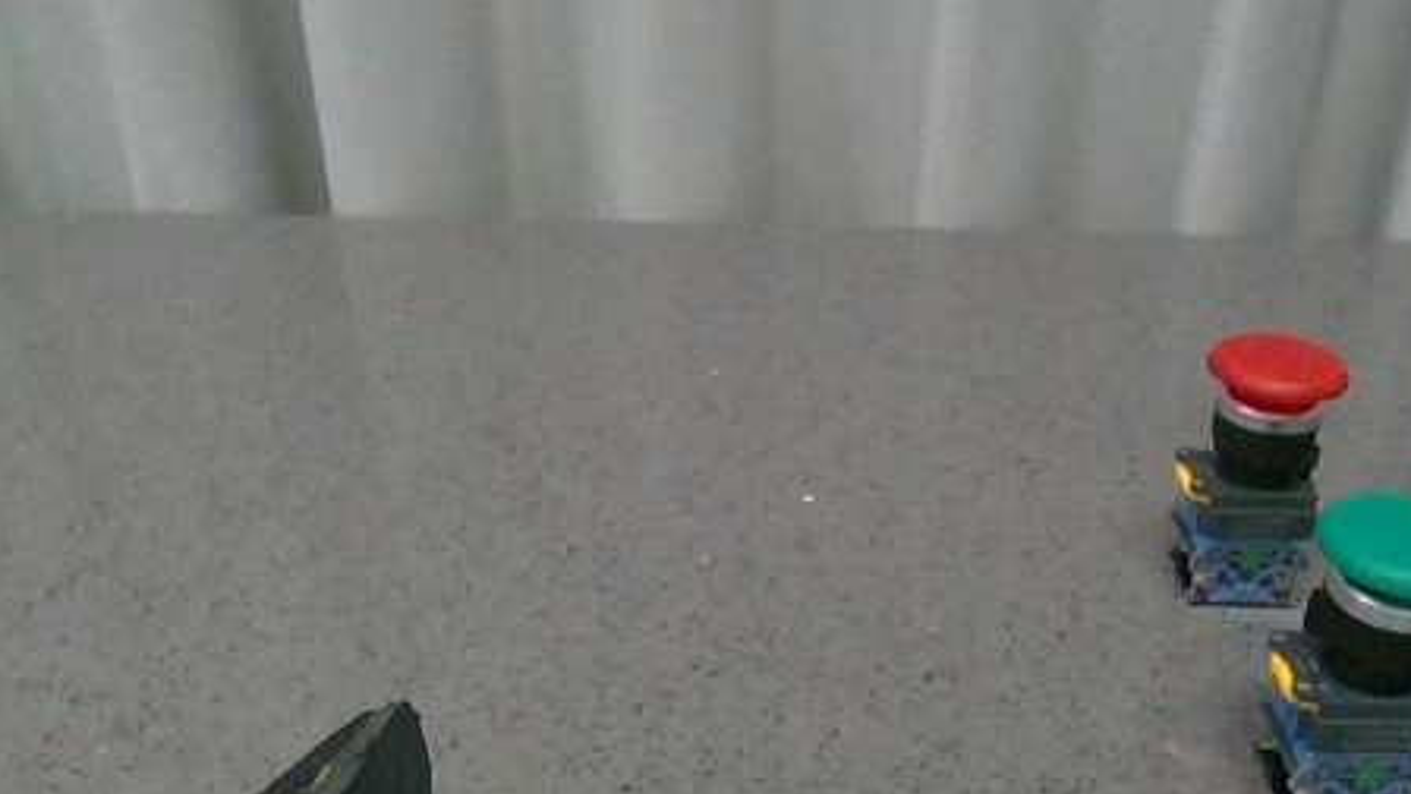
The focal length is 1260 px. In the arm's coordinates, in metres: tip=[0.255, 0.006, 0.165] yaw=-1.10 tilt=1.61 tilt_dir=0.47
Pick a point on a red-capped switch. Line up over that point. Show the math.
Red-capped switch: pixel (1277, 370)
Going straight down, the gripper lands: below the picture
Gap right in the picture ~ 0.128 m
Gap up in the picture ~ 0.241 m
Picture right, in the arm's axes = (cos(yaw), sin(yaw)) = (cos(-1.10), sin(-1.10)) = (0.454, -0.891)
Picture up, in the arm's axes = (-sin(yaw), cos(yaw)) = (0.891, 0.454)
Move = gap right * picture right + gap up * picture up = 0.128 * (0.454, -0.891) + 0.241 * (0.891, 0.454) = (0.273, -0.005) m
New position = tip + move = (0.255, 0.006) + (0.273, -0.005) = (0.528, 0.001) m
Distance to move = sqrt(0.273**2 + (-0.005)**2) = 0.273 m
Lined up before moving (within 0.02 m)? 0.273 >= 0.02, so no
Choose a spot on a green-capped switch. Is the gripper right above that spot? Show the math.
Green-capped switch: pixel (1406, 546)
Going straight down, the gripper lands: below the picture
Gap right in the picture ~ 0.124 m
Gap up in the picture ~ 0.147 m
Picture right, in the arm's axes = (cos(yaw), sin(yaw)) = (cos(-1.10), sin(-1.10)) = (0.454, -0.891)
Picture up, in the arm's axes = (-sin(yaw), cos(yaw)) = (0.891, 0.454)
Move = gap right * picture right + gap up * picture up = 0.124 * (0.454, -0.891) + 0.147 * (0.891, 0.454) = (0.187, -0.044) m
New position = tip + move = (0.255, 0.006) + (0.187, -0.044) = (0.442, -0.038) m
Distance to move = sqrt(0.187**2 + (-0.044)**2) = 0.192 m
Lined up (within 0.02 m)? 0.192 >= 0.02, so no
